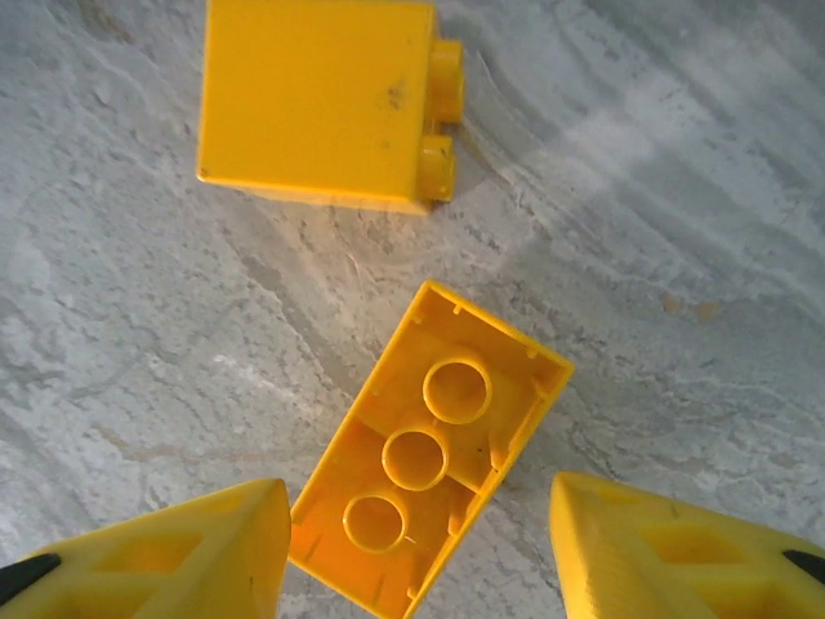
Would a 4 cm advance of the TCP along its approach vector fall short of the small yellow plastic lego brick at pixel (330, 96)?
A) Yes
B) No
Answer: B
Sideways and up-down adjustment to point the claw at the small yellow plastic lego brick at pixel (330, 96)?
A) 1.5 cm to the left, 6.9 cm down
B) 1.5 cm to the left, 6.9 cm up
Answer: B
